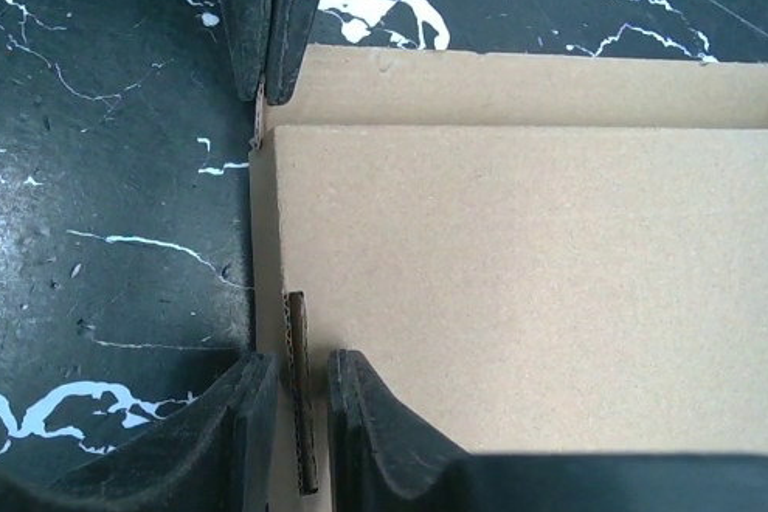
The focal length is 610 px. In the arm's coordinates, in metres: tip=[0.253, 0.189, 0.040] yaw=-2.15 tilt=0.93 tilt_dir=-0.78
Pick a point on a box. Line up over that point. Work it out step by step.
Box: at (563, 249)
Where the gripper would land: (295, 366)
Offset right in the picture ~ 0.073 m
Offset up in the picture ~ 0.031 m
Picture right, in the arm's axes = (cos(yaw), sin(yaw)) = (cos(-2.15), sin(-2.15)) = (-0.547, -0.837)
Picture up, in the arm's axes = (-sin(yaw), cos(yaw)) = (0.837, -0.547)
Move = offset right * picture right + offset up * picture up = 0.073 * (-0.547, -0.837) + 0.031 * (0.837, -0.547) = (-0.014, -0.078) m
Goal = tip + move = (0.253, 0.189) + (-0.014, -0.078) = (0.239, 0.111) m
Distance to move = sqrt((-0.014)**2 + (-0.078)**2) = 0.079 m
Lined up before moving (within 0.02 m)? 0.079 >= 0.02, so no
